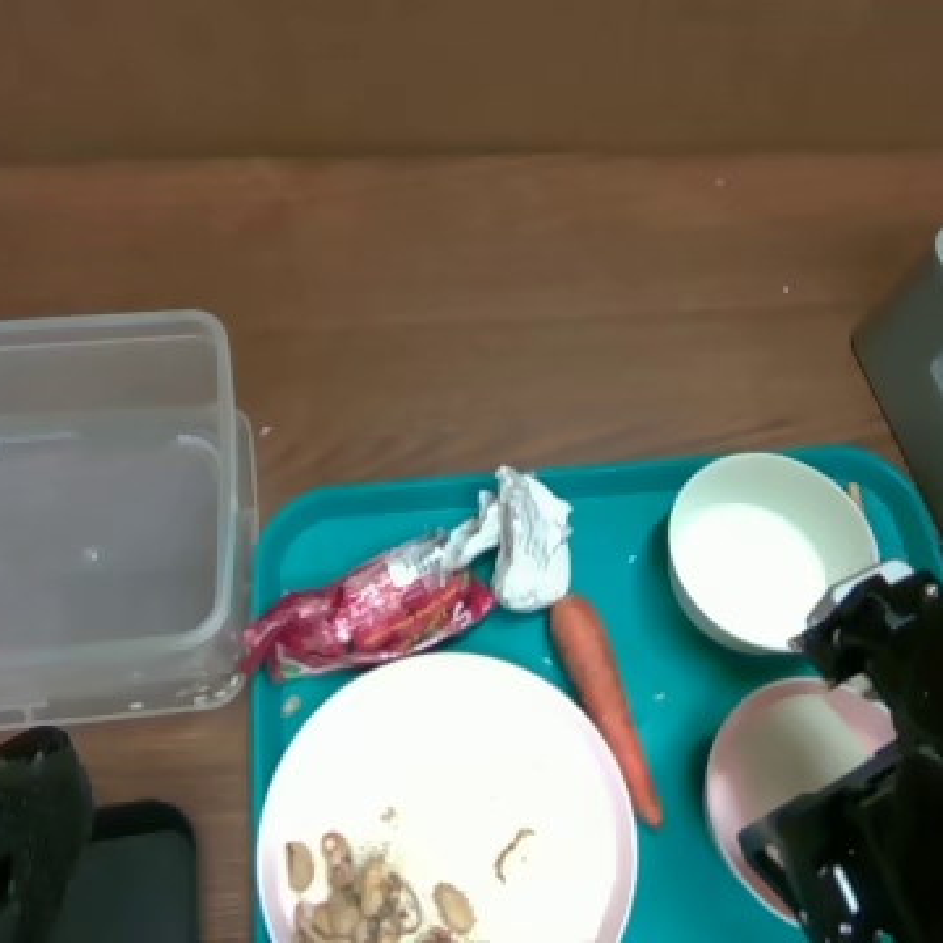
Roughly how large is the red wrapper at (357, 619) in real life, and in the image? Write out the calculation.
Real span ≈ 13.2 cm
Endpoints: (241, 668), (469, 573)
Span in the image = √((469 − 241)² + (668 − 573)²) = 247 px
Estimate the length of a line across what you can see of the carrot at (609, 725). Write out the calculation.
Real span ≈ 11.9 cm
Endpoints: (566, 596), (639, 814)
Span in the image = √((639 − 566)² + (814 − 596)²) = 230 px
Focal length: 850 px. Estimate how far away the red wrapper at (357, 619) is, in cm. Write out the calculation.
Depth = focal length × real span / span in the image = 850 × 13.2 / 247 = 45.4 cm
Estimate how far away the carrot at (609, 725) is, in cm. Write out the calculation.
Depth = focal length × real span / span in the image = 850 × 11.9 / 230 = 44.0 cm
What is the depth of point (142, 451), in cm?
52.4
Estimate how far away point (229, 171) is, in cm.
64.3
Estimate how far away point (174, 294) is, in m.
0.59
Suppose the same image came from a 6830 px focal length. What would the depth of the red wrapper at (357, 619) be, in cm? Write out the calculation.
Depth = focal length × real span / span in the image = 6830 × 13.2 / 247 = 365.0 cm
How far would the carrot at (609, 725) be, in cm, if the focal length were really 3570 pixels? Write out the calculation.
Depth = focal length × real span / span in the image = 3570 × 11.9 / 230 = 184.7 cm
